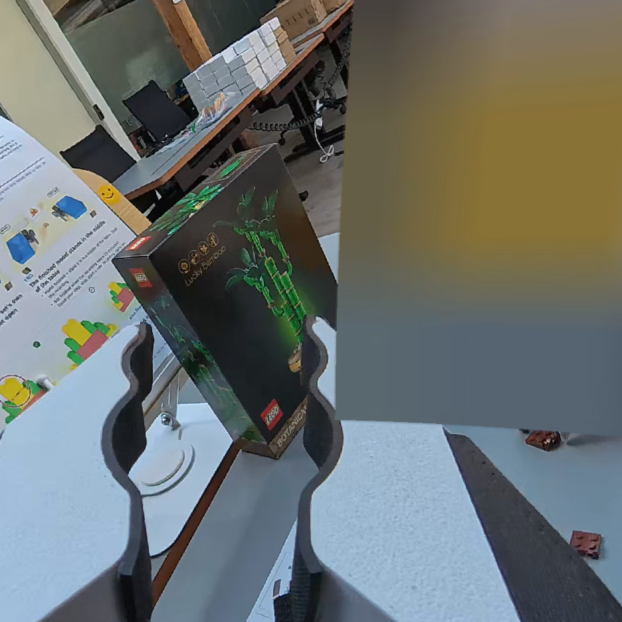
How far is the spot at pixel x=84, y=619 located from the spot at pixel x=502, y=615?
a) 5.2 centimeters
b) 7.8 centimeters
a
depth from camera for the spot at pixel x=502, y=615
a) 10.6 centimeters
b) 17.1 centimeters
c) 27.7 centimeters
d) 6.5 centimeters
d
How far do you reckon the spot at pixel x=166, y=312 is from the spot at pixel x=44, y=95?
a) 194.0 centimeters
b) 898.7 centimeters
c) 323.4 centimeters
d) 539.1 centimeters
d
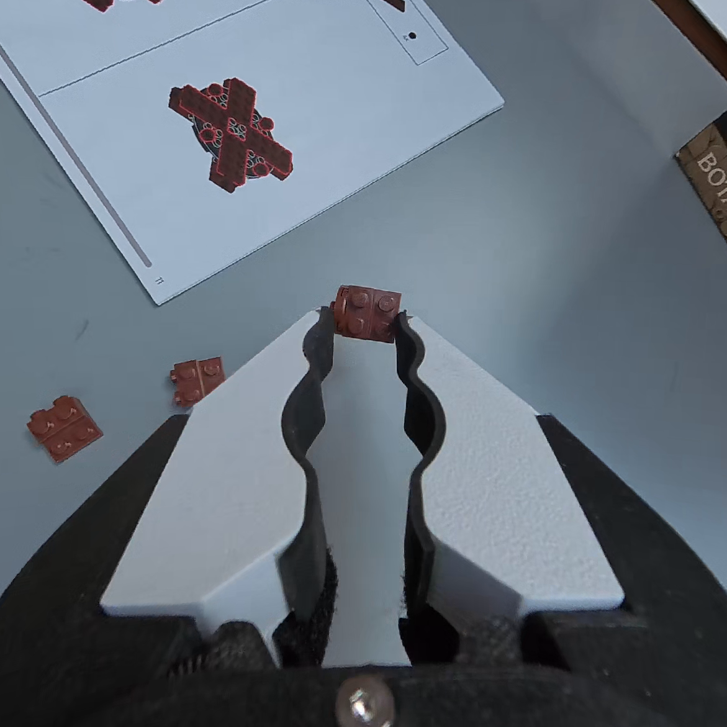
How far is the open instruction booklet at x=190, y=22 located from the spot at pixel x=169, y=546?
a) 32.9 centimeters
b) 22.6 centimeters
b
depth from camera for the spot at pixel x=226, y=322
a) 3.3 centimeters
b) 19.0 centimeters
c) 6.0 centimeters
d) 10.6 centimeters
b
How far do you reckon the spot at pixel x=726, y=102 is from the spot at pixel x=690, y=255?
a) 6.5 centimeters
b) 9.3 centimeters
b
